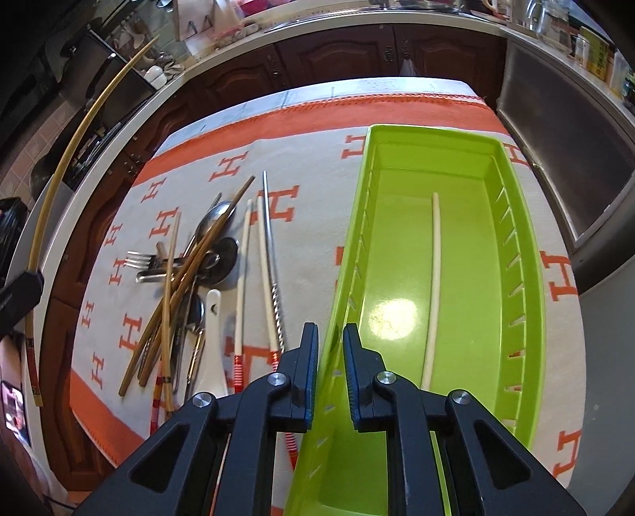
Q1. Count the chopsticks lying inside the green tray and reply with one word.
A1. One

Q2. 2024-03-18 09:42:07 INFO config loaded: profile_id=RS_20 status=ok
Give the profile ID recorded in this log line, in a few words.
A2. The profile ID is RS_20.

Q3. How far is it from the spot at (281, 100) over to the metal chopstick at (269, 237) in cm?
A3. 31.2

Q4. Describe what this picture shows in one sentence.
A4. A black gripper reaches over a kitchen table with a patterned cloth, where chopsticks, spoons and other utensils lie beside a green tray.

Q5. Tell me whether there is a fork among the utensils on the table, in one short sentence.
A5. Yes, there is a fork among the utensils.

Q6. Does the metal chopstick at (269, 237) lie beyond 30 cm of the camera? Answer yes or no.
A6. No

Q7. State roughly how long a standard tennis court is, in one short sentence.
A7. A standard tennis court is about 23.8 metres long.

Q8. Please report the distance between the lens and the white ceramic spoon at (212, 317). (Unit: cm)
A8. 15.8

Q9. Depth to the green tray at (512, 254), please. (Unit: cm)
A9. 13.4

